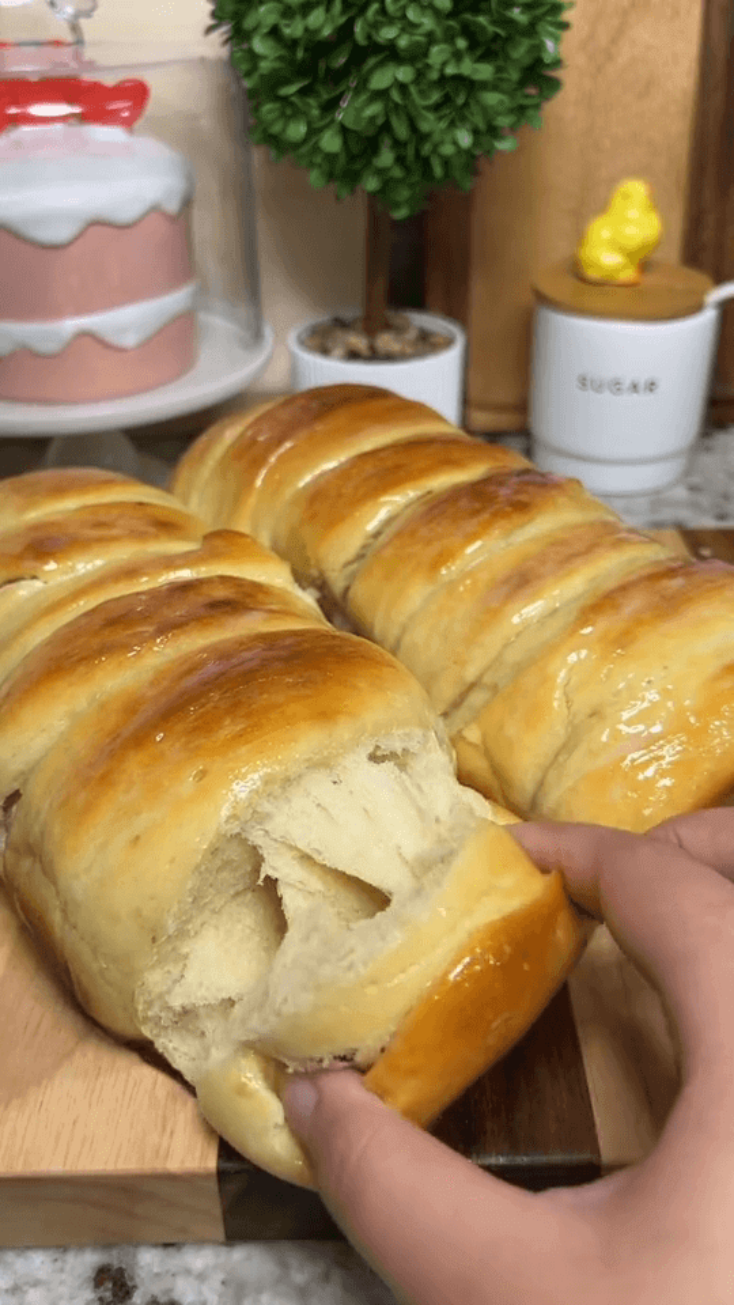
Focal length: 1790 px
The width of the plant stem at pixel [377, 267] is 12 millimetres.
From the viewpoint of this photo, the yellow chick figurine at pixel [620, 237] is 871 millimetres away.
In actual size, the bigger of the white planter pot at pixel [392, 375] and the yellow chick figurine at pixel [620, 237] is the white planter pot.
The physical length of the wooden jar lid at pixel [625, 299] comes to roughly 85 millimetres.
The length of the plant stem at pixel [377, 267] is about 67 millimetres.
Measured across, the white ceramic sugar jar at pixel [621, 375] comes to 89 millimetres.
